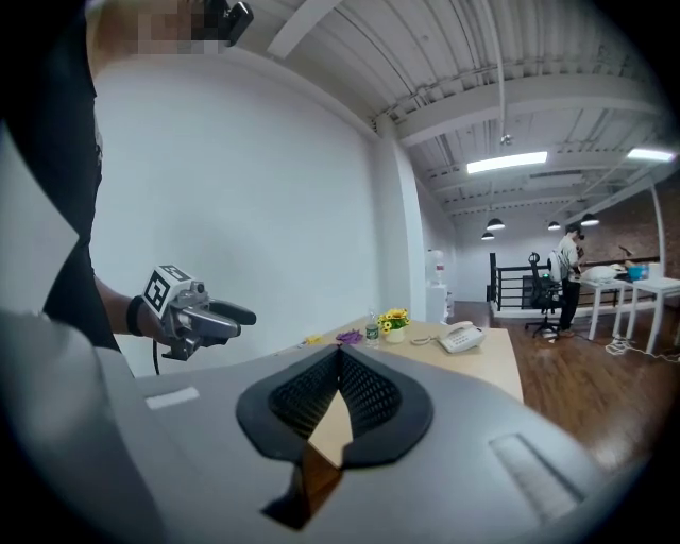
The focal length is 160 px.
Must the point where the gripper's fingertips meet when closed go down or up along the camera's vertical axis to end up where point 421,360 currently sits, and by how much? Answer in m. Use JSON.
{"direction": "down", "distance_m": 0.350}

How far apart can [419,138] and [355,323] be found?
2145 mm

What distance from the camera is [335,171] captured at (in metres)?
1.141

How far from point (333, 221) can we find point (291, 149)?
1.838 ft

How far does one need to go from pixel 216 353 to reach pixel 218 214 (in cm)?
62.6

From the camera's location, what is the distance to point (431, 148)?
2.047 metres

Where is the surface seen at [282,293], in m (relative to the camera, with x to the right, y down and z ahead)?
(-0.315, 0.134, 0.824)

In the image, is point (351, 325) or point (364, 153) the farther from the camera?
point (364, 153)

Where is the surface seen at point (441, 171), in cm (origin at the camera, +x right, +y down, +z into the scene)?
(205.3, -199.0, 267.8)

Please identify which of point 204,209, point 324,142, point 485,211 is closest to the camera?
point 204,209

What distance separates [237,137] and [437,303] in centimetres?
247.5

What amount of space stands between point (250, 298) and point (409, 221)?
4.945 ft

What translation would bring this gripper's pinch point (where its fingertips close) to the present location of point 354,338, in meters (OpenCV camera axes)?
(0.081, 0.339, 0.751)

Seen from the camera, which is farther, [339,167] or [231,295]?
[339,167]

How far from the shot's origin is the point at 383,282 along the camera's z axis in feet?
5.103

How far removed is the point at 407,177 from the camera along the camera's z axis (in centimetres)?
160.0

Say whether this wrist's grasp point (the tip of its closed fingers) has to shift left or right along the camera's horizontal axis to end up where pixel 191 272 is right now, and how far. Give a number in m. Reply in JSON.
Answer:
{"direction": "left", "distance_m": 0.607}

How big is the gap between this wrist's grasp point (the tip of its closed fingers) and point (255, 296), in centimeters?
74.2

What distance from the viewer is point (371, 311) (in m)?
0.768

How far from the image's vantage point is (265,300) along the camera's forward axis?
29.72 inches

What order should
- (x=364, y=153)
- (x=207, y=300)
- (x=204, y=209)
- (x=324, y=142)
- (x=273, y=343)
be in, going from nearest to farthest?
(x=207, y=300) → (x=204, y=209) → (x=273, y=343) → (x=324, y=142) → (x=364, y=153)

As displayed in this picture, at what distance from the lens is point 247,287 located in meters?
0.694

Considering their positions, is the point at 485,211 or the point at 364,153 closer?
the point at 364,153

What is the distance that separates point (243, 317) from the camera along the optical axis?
0.264m

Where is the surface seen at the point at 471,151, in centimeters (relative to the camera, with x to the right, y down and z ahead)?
(221.2, -199.7, 190.9)

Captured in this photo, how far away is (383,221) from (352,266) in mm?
665

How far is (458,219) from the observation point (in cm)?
497.9
